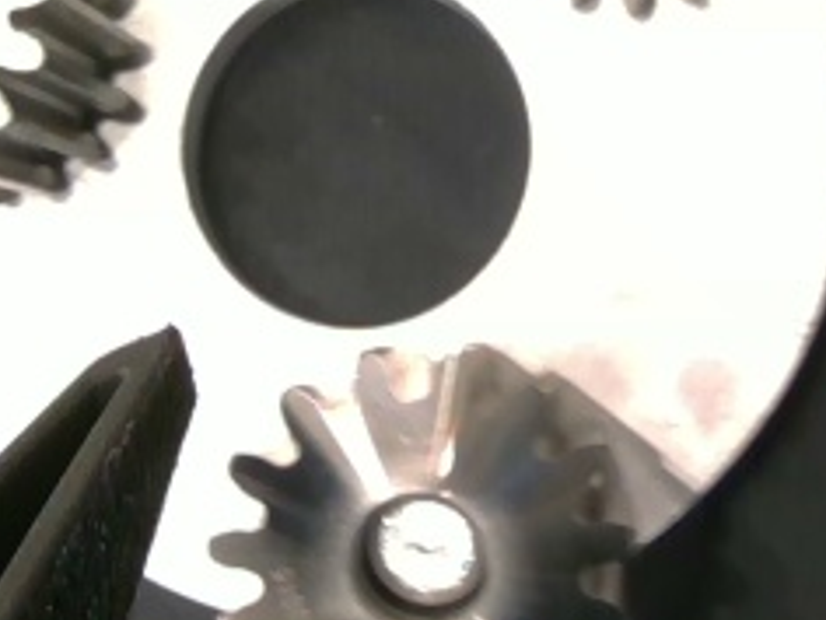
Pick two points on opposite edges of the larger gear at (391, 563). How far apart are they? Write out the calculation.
Physical size ≈ 4.5 cm
Edge pixels: (243, 569), (625, 555)
Size in pixels = √((625 − 243)² + (569 − 555)²) = 382 px
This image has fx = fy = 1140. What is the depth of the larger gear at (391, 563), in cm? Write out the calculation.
Distance from the camera = focal length × physical size ÷ size in pixels = 1140 × 4.5 ÷ 382 = 13.4 cm
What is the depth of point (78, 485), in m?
0.096
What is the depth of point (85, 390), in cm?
10.8
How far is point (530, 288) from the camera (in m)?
0.164
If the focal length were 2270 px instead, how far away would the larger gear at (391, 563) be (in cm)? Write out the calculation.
Distance from the camera = focal length × physical size ÷ size in pixels = 2270 × 4.5 ÷ 382 = 26.7 cm
